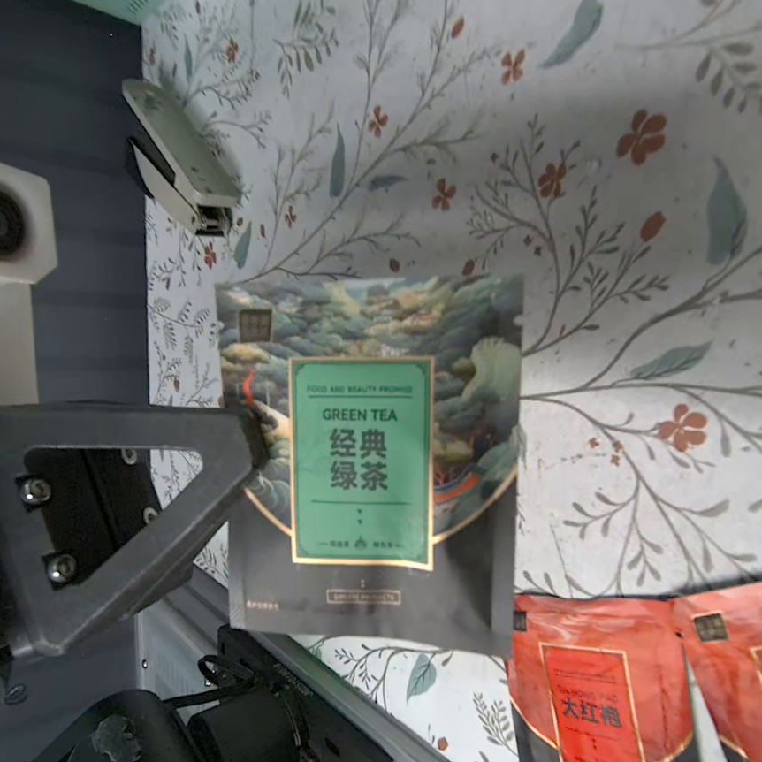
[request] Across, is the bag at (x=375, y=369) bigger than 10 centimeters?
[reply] Nope.
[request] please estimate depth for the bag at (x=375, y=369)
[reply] 14.5 centimeters.
